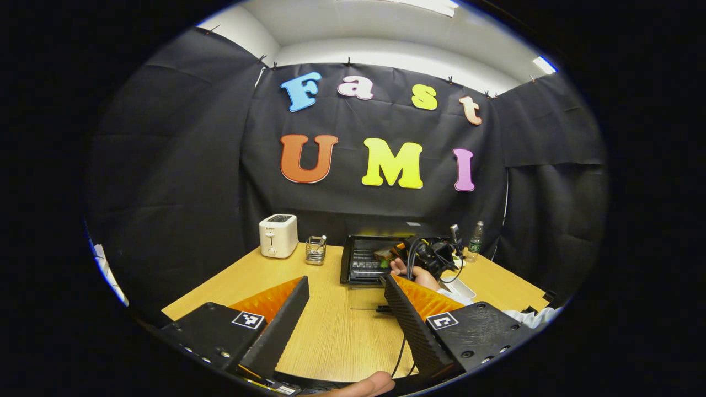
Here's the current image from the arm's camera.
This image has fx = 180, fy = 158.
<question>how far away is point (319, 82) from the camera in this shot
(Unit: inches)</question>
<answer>Roughly 33.0 inches from the viewpoint.</answer>
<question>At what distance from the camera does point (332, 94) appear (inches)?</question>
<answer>I'd say 33.6 inches.</answer>
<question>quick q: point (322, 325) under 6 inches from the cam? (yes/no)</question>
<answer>No.</answer>
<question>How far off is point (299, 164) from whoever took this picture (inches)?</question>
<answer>Looks like 33.6 inches.</answer>
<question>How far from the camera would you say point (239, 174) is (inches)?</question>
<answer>31.3 inches, roughly.</answer>
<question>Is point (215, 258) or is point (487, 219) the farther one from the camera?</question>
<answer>It's point (487, 219).</answer>
